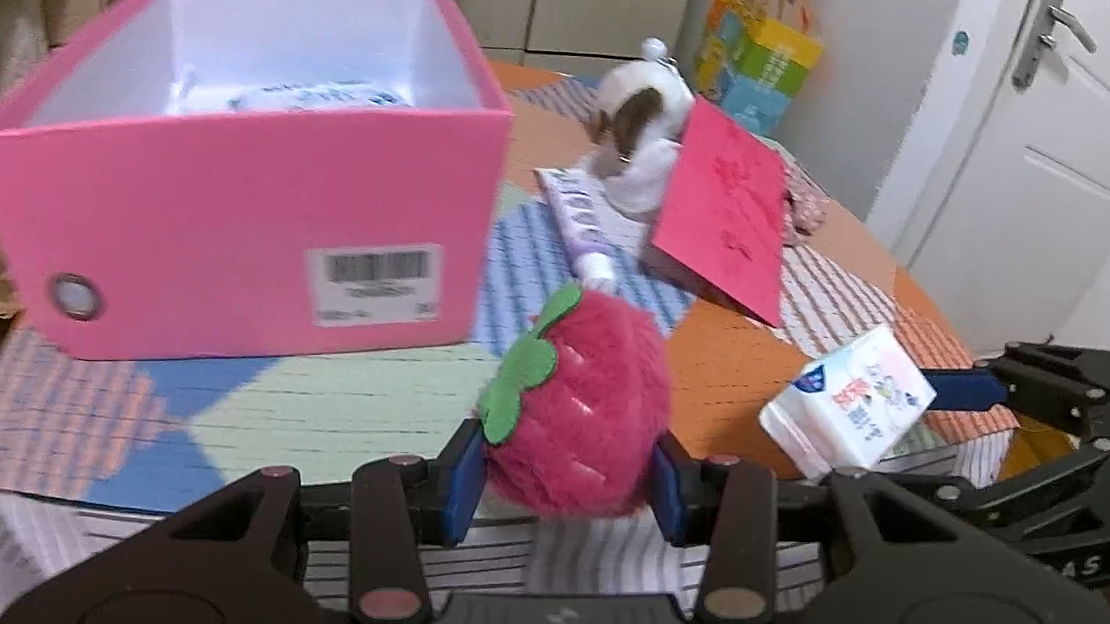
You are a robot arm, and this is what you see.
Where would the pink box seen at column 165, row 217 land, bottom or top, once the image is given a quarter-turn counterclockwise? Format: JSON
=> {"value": "bottom"}
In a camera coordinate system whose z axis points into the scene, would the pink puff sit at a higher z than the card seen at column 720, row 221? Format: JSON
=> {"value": "no"}
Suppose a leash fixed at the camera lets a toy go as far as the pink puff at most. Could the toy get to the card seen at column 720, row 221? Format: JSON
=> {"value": "no"}
